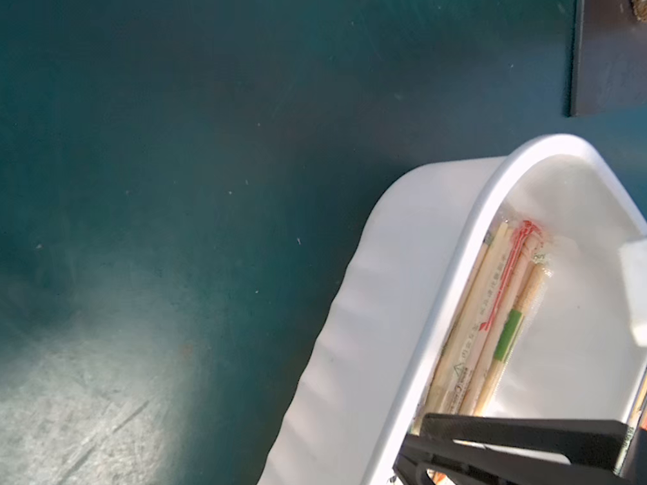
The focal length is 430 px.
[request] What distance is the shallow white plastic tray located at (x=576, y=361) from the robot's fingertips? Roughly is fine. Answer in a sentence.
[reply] The separation between the fingertips and the shallow white plastic tray located at (x=576, y=361) measures 0.18 m.
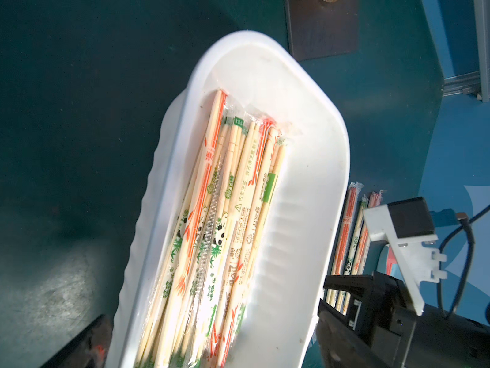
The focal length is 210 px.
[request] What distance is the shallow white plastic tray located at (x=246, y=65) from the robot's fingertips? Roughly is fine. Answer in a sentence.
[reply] The separation between the fingertips and the shallow white plastic tray located at (x=246, y=65) measures 0.12 m.
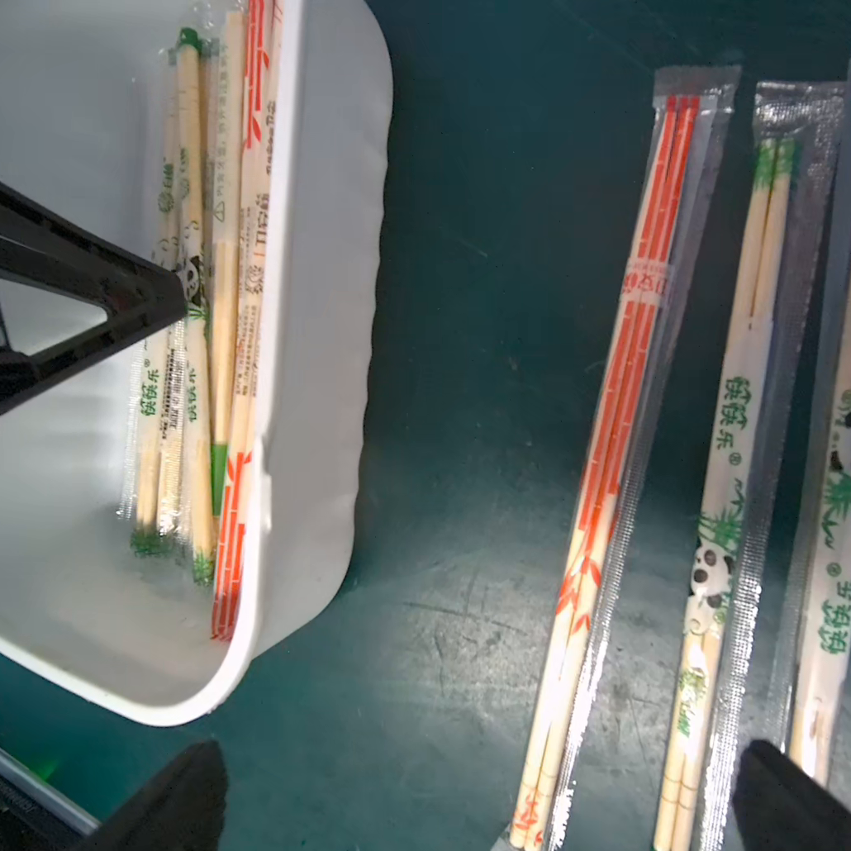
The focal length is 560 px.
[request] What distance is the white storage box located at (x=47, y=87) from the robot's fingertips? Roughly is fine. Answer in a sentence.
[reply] The separation between the fingertips and the white storage box located at (x=47, y=87) measures 0.27 m.
